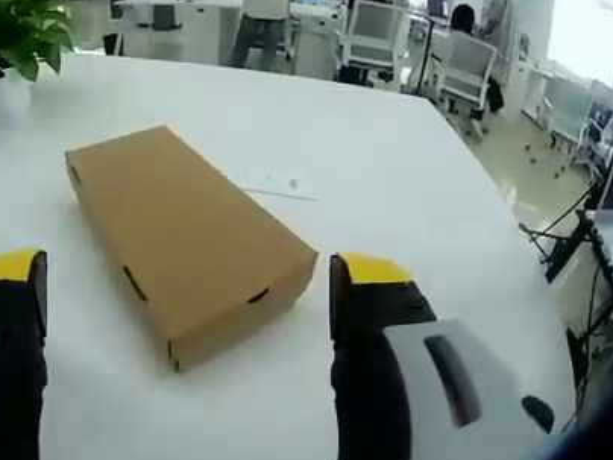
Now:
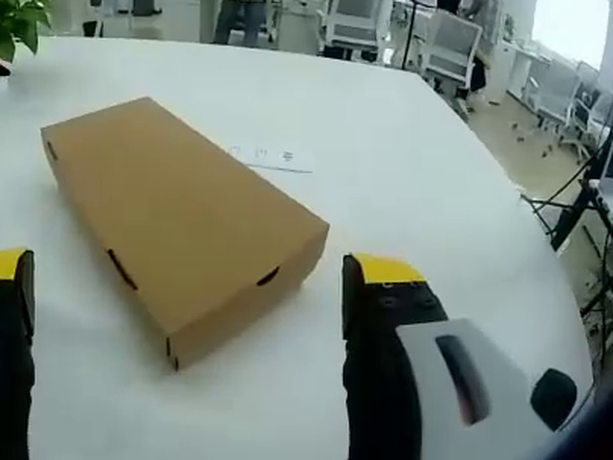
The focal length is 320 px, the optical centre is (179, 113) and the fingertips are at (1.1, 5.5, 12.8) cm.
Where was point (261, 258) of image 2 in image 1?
[253, 279]
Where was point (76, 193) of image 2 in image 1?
[97, 214]
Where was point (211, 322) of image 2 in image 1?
[208, 330]
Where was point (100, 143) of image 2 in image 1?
[119, 170]
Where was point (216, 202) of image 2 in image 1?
[218, 228]
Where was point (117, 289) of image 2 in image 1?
[131, 299]
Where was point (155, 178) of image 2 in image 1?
[167, 205]
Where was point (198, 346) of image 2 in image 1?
[198, 352]
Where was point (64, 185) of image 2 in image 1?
[86, 208]
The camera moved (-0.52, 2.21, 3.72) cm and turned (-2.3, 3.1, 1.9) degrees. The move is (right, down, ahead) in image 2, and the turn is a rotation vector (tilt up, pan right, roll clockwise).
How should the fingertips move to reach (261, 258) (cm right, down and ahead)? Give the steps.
In image 1: (253, 279)
Lens distortion: too large to triangulate
Depth by eye: about 19.7 cm
Right of the camera: about 5.6 cm
Down from the camera: about 9.9 cm
Offset = (right, down, depth) - fingertips = (5.6, 9.9, 19.7) - (1.1, 5.5, 12.8) = (4.5, 4.4, 6.9) cm
Is that point where the fingertips would close? no
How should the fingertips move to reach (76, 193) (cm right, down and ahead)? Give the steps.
In image 1: (97, 214)
Lens distortion: too large to triangulate
Depth by eye: about 25.9 cm
Right of the camera: about -8.9 cm
Down from the camera: about 6.9 cm
Offset = (right, down, depth) - fingertips = (-8.9, 6.9, 25.9) - (1.1, 5.5, 12.8) = (-10.0, 1.4, 13.1) cm
Is that point where the fingertips would close? no
